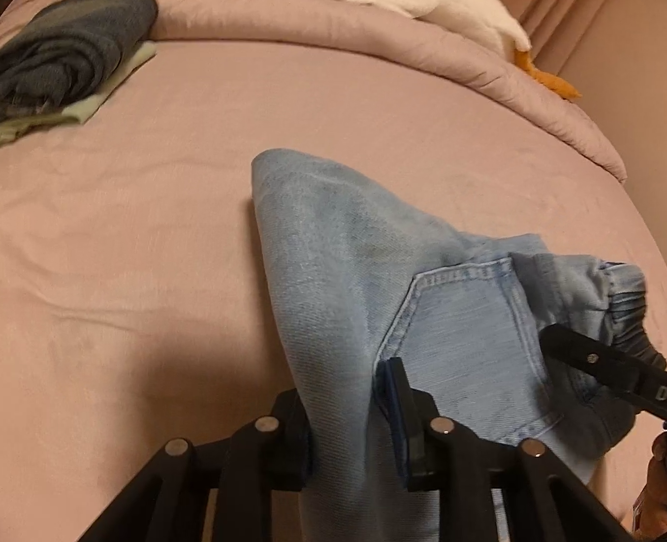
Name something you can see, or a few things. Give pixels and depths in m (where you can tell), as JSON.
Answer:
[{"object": "light blue pants", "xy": [357, 276], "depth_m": 0.120}, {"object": "pink bed", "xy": [136, 241], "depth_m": 0.144}, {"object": "back pocket", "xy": [465, 324], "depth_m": 0.137}, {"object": "gathered waistband", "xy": [623, 291]}]

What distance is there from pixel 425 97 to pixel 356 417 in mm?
400

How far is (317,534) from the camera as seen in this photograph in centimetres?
7.1

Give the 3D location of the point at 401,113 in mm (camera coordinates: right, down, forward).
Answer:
(71, -174, 294)

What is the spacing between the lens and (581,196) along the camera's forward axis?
35.7cm

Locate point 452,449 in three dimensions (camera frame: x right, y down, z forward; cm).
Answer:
(2.8, 4.4, 6.0)

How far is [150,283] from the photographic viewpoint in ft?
0.443

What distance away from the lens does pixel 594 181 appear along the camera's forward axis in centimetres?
44.3

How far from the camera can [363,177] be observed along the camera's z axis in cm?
13.5

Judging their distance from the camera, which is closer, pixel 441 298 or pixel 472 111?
pixel 441 298

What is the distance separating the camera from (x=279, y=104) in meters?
0.247

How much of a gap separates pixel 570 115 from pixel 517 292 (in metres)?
0.697

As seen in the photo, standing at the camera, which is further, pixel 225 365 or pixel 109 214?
pixel 109 214

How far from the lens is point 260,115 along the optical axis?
23.0 centimetres

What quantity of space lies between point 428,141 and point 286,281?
24.6 cm

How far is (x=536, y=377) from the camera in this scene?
5.16 inches

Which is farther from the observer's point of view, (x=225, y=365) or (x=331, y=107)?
(x=331, y=107)

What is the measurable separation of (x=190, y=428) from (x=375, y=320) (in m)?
0.093
